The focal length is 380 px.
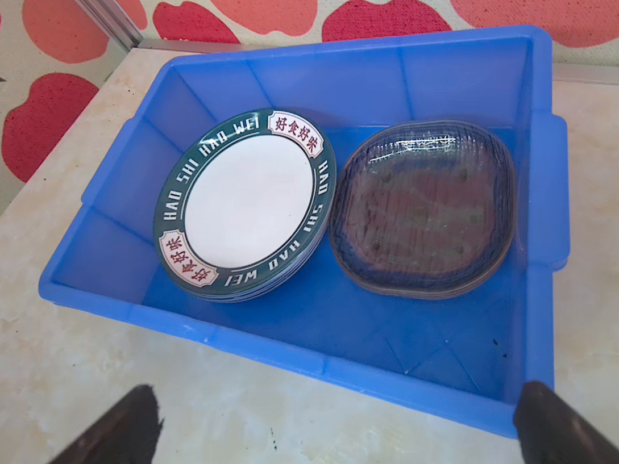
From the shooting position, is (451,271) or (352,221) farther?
(352,221)

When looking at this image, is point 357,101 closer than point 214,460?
No

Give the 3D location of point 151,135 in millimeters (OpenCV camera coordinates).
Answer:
(-157, -94, 388)

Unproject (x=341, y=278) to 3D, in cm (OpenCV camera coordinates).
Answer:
(3.0, 3.4, 33.1)

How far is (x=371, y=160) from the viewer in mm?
338

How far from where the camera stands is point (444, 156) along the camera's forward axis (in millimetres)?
310

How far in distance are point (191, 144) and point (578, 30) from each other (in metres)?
0.409

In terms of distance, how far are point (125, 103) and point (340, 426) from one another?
524 millimetres

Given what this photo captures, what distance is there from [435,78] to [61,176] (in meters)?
0.522

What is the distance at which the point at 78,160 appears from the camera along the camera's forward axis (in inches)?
22.10

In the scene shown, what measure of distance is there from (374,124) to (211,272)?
20.3 cm

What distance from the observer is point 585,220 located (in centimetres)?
27.7

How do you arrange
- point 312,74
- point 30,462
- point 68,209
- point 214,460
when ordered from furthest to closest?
point 68,209
point 30,462
point 312,74
point 214,460

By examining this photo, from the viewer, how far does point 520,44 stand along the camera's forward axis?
0.822 ft

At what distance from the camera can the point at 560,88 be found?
1.066 ft

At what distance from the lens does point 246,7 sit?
1.649ft

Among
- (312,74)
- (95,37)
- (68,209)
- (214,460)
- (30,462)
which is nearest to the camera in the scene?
(214,460)

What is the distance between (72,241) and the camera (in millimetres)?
336

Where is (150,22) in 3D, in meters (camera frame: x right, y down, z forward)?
(-0.270, -0.341, 0.643)

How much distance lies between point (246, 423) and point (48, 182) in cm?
45.2

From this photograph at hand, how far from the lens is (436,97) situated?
0.318m

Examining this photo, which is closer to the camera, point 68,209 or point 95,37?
point 68,209

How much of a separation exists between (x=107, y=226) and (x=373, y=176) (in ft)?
0.798
